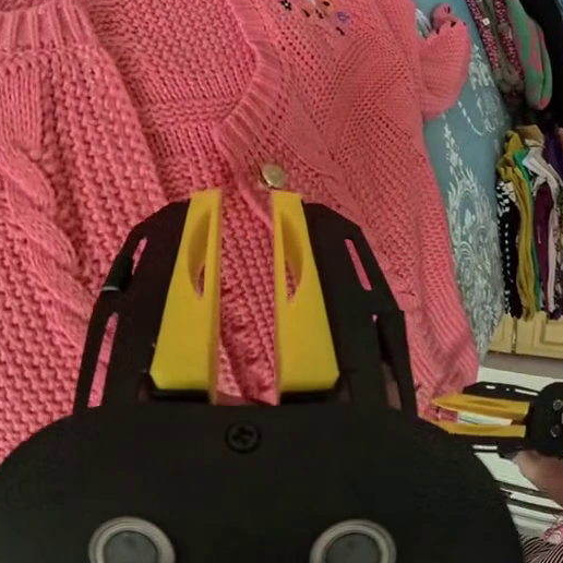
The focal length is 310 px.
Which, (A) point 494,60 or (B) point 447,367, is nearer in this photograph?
(B) point 447,367

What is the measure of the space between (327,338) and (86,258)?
0.479ft

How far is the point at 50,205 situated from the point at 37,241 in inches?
0.85

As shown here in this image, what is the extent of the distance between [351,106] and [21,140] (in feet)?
0.913

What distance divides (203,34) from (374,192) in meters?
0.211

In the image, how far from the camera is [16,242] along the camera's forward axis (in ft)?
0.417

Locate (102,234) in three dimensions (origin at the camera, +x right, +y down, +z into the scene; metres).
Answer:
(-0.104, -0.024, 0.157)

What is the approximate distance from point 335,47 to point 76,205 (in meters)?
0.269

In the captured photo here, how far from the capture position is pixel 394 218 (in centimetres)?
30.5

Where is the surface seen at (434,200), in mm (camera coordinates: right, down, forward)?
(188, -88, 339)

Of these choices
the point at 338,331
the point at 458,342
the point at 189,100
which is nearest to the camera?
the point at 338,331

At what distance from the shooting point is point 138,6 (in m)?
0.136

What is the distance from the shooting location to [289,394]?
0.071m

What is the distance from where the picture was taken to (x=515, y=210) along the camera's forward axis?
58.9 centimetres

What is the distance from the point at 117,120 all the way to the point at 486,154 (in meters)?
0.717

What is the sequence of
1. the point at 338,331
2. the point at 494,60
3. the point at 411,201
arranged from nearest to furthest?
1. the point at 338,331
2. the point at 411,201
3. the point at 494,60

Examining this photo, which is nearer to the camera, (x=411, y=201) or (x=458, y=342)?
(x=411, y=201)

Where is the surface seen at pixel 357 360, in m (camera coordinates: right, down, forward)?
(0.019, 0.020, 0.074)

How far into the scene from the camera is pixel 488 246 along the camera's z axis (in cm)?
57.5

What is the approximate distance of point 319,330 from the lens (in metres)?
0.079

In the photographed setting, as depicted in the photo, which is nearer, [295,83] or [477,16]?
[295,83]

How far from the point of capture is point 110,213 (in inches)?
6.17

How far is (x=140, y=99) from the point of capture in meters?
0.153
